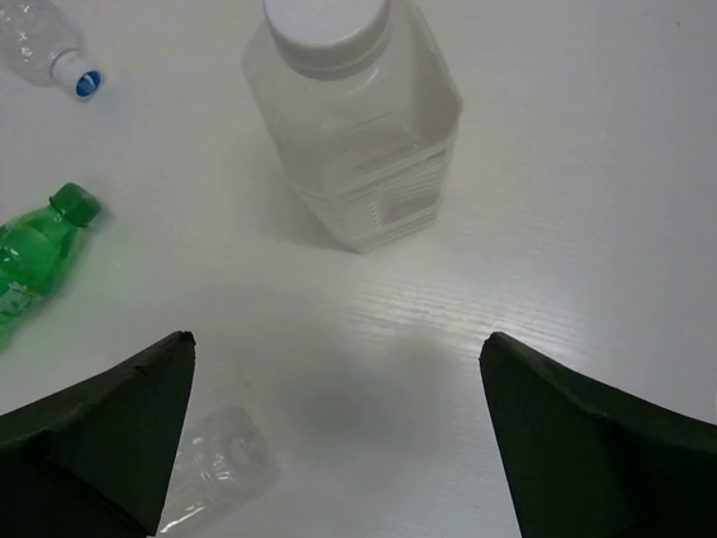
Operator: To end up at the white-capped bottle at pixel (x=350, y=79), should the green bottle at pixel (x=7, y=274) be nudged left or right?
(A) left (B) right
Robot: B
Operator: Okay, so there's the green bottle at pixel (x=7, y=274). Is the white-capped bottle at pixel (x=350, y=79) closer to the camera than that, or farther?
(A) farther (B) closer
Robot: B
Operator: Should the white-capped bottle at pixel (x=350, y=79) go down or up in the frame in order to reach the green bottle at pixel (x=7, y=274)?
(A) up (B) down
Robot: B
